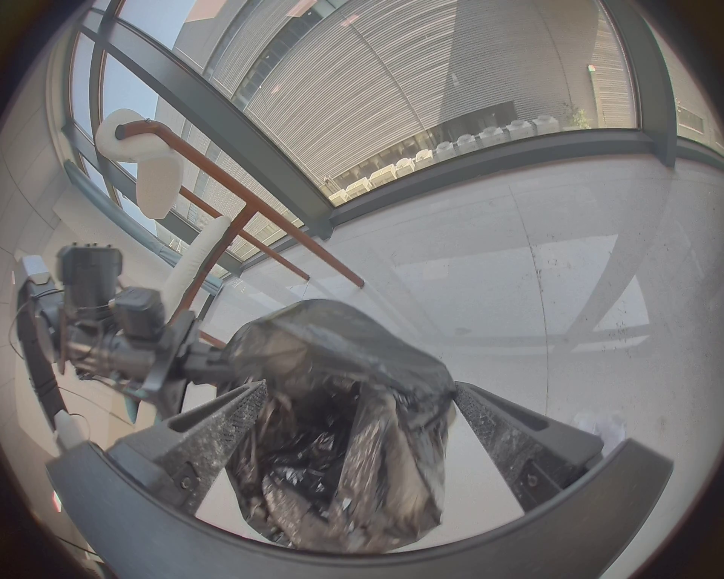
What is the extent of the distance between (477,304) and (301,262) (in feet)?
2.81

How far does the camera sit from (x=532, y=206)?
0.38 m

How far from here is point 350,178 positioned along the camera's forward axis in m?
0.79

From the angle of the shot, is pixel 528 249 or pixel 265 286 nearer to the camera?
pixel 528 249

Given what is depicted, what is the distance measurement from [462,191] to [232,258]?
6.592 ft

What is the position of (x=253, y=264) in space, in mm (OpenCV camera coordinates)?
(-946, -234, 1618)

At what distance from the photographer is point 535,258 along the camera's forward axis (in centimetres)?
32.7

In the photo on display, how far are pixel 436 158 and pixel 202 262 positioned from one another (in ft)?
2.56

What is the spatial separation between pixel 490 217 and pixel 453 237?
0.12m

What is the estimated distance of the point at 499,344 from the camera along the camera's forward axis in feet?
1.00

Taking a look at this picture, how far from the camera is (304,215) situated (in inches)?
33.42

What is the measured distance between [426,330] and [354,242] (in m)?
0.50

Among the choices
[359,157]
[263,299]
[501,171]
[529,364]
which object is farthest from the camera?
[263,299]

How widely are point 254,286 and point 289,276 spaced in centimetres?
52.5

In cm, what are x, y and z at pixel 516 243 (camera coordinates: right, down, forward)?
(36.4, -10.8, 37.1)

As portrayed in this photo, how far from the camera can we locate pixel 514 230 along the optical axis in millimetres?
385

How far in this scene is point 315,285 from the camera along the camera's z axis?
0.80 metres

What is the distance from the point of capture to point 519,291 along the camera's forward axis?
0.33 metres

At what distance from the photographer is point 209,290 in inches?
85.31

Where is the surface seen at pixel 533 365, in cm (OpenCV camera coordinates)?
(29.6, 12.8, 25.0)

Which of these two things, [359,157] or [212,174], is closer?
[212,174]

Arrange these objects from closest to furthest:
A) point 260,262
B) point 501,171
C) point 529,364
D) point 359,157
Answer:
point 529,364 < point 501,171 < point 359,157 < point 260,262

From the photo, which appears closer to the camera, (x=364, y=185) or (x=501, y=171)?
(x=501, y=171)
